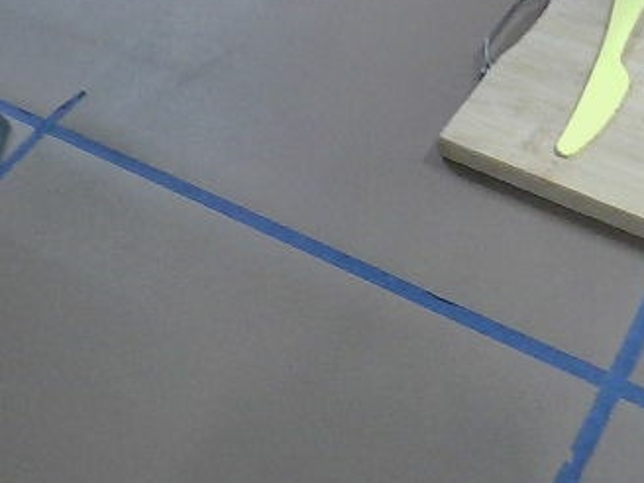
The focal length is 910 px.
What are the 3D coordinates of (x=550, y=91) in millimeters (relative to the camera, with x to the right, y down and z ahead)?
(137, -91, 548)

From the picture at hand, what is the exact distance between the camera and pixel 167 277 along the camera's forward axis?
0.528 metres

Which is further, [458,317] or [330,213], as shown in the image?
[330,213]

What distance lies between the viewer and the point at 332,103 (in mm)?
591

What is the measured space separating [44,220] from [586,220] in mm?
327

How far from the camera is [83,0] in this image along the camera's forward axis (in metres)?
0.697

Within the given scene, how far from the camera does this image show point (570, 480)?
428 millimetres

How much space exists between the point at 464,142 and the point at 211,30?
0.224 metres

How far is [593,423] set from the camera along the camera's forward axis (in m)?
0.442

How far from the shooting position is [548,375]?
0.459m

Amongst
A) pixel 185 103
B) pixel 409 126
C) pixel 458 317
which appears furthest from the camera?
pixel 185 103

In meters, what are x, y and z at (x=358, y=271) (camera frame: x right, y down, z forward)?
(0.020, 0.017, 0.512)

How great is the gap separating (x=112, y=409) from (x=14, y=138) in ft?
0.756

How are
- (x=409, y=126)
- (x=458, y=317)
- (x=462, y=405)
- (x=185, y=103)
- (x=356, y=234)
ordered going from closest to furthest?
(x=462, y=405) < (x=458, y=317) < (x=356, y=234) < (x=409, y=126) < (x=185, y=103)

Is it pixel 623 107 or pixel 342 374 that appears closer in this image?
pixel 342 374

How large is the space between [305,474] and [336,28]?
323mm

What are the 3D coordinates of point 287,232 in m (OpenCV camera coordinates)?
(-0.020, -0.005, 0.535)

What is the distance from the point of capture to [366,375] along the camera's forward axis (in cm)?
47.4

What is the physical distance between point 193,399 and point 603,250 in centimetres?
23.3

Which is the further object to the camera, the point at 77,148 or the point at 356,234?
the point at 77,148

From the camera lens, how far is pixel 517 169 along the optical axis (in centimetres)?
51.9

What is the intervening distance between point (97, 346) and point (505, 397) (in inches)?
8.77

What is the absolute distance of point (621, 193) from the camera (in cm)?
49.8
